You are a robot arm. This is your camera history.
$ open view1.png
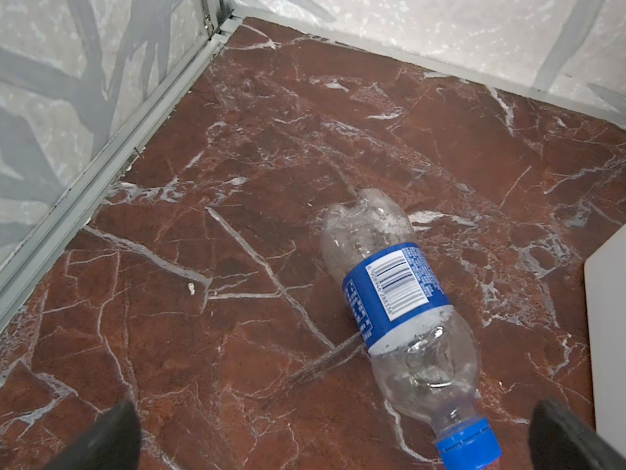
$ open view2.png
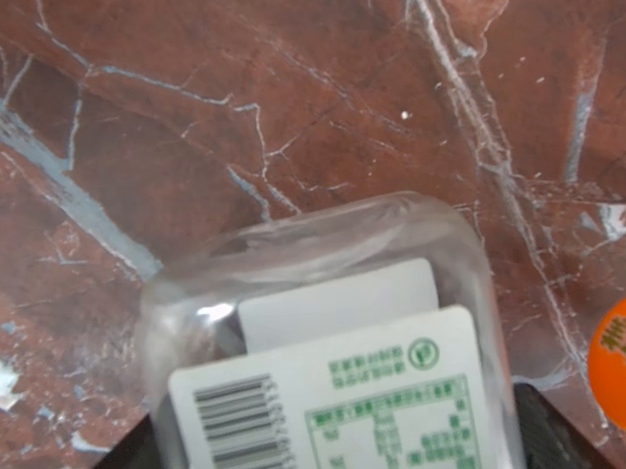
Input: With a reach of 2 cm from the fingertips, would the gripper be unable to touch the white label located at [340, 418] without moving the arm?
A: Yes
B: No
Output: A
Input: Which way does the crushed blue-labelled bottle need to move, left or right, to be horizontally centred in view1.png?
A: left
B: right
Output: A
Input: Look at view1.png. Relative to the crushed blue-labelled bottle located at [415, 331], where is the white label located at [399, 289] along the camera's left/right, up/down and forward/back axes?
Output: Left: 0.7 cm, then up: 1.9 cm, then forward: 1.0 cm
